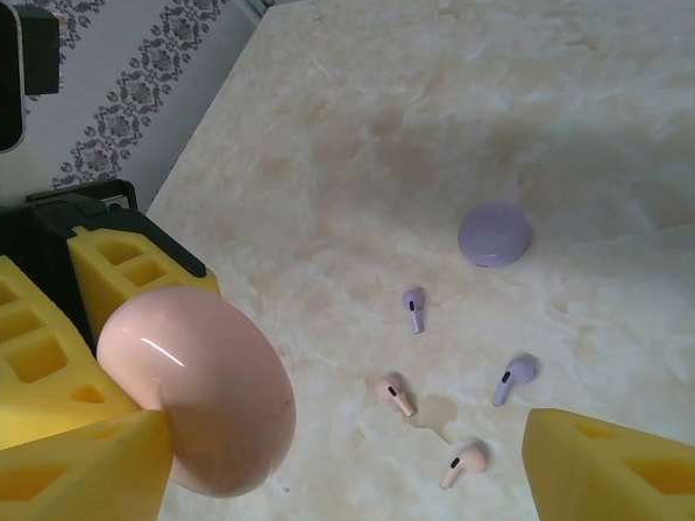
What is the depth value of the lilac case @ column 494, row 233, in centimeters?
The lilac case @ column 494, row 233 sits about 31.5 centimeters away.

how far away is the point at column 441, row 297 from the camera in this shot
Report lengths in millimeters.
Its depth is about 339 millimeters.

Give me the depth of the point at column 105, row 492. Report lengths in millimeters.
About 70 millimeters.

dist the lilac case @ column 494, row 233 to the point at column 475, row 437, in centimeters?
Around 13.5 centimeters.

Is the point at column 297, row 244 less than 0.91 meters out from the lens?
Yes

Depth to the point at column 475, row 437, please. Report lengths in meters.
Depth: 0.286 meters.

